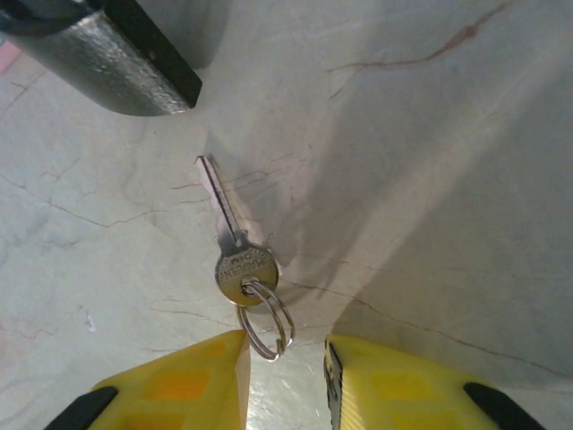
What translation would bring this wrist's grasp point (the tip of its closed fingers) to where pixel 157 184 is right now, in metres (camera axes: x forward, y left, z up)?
(0.007, 0.037, 0.044)

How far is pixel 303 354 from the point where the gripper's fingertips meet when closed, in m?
0.006

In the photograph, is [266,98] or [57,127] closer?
[266,98]

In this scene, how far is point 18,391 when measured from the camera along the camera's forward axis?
0.708 feet

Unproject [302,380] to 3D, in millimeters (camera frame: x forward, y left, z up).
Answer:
(100, -6, -47)

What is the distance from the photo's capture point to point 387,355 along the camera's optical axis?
0.07 meters

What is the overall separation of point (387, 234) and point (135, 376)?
5.8 cm

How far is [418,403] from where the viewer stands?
59 mm

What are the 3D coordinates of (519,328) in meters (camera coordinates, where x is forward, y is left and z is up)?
(0.068, -0.046, -0.022)

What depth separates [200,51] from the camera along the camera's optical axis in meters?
0.08

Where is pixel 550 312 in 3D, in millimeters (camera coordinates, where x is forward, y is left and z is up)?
(65, -50, -18)

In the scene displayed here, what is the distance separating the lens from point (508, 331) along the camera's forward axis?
0.227 feet

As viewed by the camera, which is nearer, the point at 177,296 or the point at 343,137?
the point at 343,137

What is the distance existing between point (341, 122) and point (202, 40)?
37mm

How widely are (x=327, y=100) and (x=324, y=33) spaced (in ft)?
0.04

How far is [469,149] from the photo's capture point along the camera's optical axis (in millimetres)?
62

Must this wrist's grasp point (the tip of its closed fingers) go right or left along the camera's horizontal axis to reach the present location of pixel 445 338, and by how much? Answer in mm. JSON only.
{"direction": "right", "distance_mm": 34}

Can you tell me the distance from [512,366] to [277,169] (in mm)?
64

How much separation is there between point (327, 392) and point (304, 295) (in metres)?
0.03

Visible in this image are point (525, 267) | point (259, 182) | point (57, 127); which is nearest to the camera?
point (525, 267)

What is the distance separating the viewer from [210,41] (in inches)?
3.05

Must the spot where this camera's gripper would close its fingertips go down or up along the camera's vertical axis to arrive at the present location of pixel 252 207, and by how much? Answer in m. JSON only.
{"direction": "up", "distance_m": 0.037}

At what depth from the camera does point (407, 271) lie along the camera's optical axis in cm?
7.5

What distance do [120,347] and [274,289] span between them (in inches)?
3.39

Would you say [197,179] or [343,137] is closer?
[343,137]

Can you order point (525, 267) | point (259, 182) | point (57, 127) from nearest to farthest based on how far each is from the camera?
point (525, 267) < point (259, 182) < point (57, 127)

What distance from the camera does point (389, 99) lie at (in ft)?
0.21
